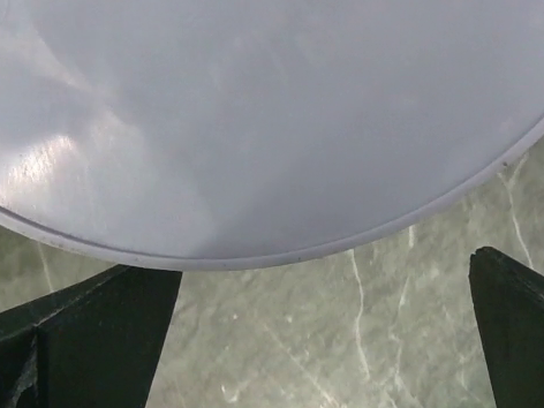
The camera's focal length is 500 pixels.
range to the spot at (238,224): 11.7 cm
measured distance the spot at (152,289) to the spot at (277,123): 5.6 cm
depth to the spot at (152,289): 13.7 cm
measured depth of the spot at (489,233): 35.1 cm
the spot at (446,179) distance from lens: 10.6 cm
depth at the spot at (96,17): 12.1 cm
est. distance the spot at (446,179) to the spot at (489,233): 27.5 cm
